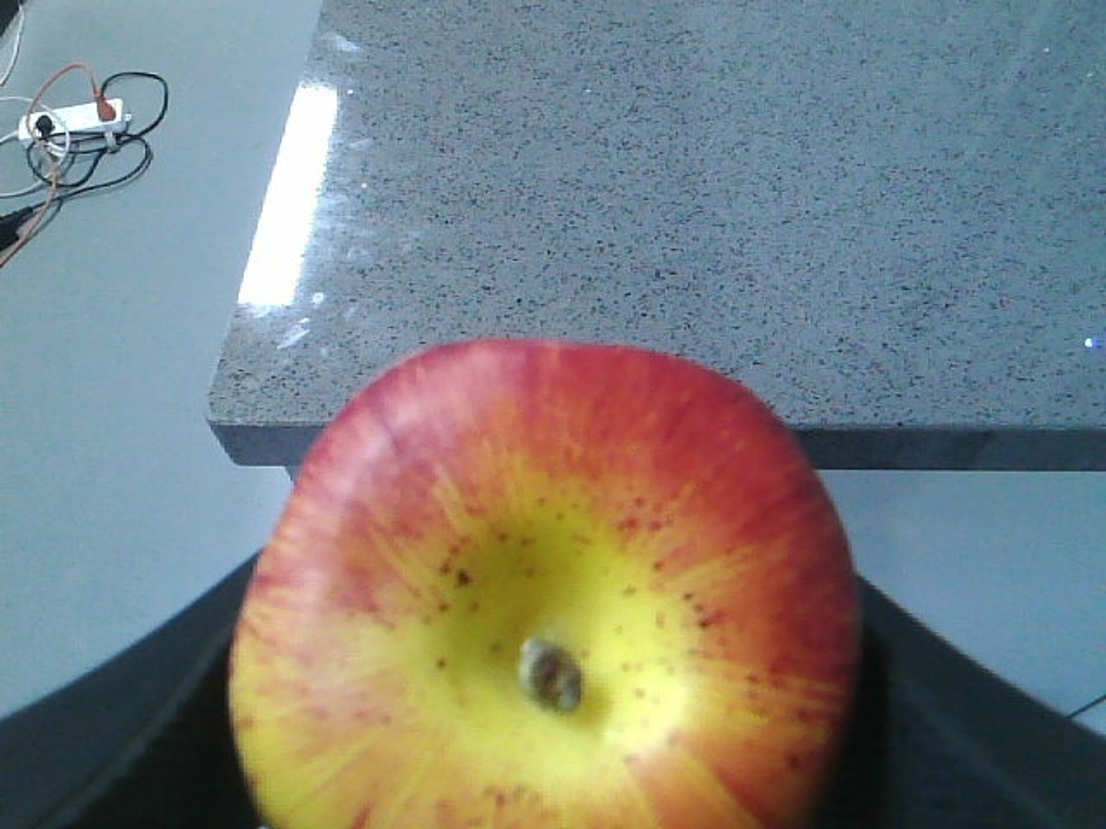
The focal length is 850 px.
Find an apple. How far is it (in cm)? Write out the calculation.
Location: (548, 589)
Edges: (251, 583), (854, 583)
Size in pixels = 854 - 251 = 603 px
Actual size ~ 5.9 cm
Depth = focal length * actual size / size in pixels = 850 * 5.9 / 603 = 8.3 cm
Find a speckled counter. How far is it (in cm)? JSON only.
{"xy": [692, 208], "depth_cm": 47.4}
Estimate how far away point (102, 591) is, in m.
1.26
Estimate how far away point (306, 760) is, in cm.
7.5
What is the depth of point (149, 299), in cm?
157.4
